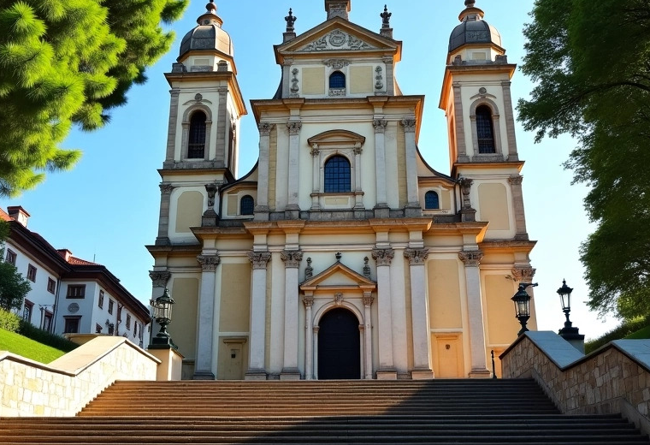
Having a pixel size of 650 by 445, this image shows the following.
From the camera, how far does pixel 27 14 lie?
1072 cm

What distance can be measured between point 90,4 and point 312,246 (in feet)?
53.5

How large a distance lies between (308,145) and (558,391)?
18.3 m

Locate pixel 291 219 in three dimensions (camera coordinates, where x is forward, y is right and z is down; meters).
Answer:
(27.34, -1.43, -0.12)

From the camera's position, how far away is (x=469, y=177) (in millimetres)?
30601

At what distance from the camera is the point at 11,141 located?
41.9ft

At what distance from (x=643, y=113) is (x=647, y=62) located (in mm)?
1743

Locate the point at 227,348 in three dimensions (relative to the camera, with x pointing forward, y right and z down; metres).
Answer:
(26.90, -4.10, 5.31)

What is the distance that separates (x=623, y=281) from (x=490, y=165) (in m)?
9.31

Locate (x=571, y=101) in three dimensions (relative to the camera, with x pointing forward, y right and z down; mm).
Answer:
(21243, 8283, -4055)

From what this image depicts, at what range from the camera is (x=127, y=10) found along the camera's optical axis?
15.6m

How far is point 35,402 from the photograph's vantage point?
467 inches

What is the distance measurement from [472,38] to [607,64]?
1601 centimetres

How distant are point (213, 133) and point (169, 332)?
1033 cm

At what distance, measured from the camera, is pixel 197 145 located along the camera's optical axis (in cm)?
3282

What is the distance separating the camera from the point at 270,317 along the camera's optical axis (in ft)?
86.4

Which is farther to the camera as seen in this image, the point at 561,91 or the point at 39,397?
the point at 561,91

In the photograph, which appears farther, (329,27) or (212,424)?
(329,27)

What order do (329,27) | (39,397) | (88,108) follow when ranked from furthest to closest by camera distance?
(329,27), (88,108), (39,397)

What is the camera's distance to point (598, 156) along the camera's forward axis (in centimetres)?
2128

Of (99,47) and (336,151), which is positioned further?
(336,151)

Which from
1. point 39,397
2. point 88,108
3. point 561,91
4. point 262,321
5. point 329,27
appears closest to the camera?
point 39,397

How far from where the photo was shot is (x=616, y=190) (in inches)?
878
